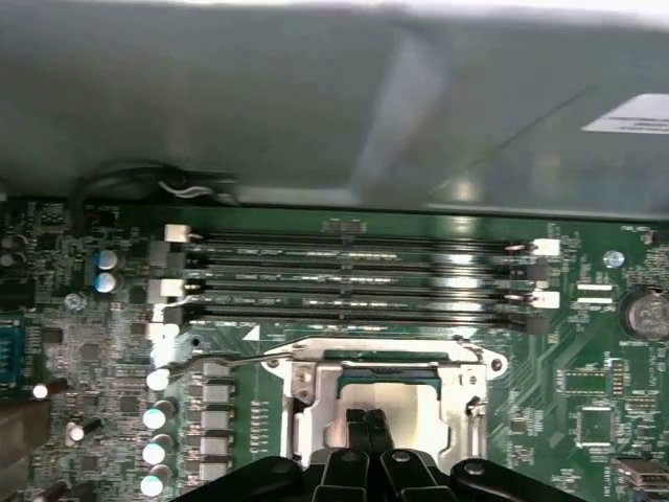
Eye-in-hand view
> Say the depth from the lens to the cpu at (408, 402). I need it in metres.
Approx. 0.165 metres
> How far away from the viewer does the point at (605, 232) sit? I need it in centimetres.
Approx. 18.0 centimetres
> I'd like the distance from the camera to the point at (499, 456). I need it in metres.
Approx. 0.174 metres
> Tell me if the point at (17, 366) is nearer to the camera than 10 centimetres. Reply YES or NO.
NO
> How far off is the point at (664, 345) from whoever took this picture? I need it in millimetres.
Approx. 180 millimetres
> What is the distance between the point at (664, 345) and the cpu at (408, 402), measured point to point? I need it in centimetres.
Approx. 11.8 centimetres
